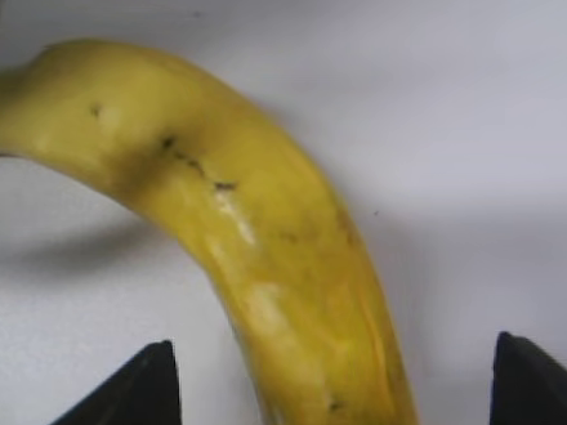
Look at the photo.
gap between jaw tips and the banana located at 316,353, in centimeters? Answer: Roughly 1 centimeter.
